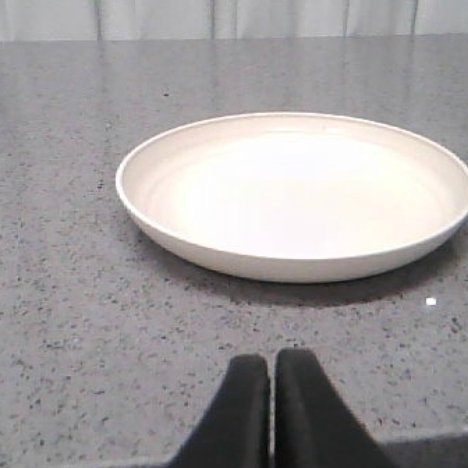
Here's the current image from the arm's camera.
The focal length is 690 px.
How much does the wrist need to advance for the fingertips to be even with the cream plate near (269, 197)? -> 0.277 m
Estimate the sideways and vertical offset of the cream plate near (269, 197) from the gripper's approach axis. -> 0.006 m right; 0.061 m down
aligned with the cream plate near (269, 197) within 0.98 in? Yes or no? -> no
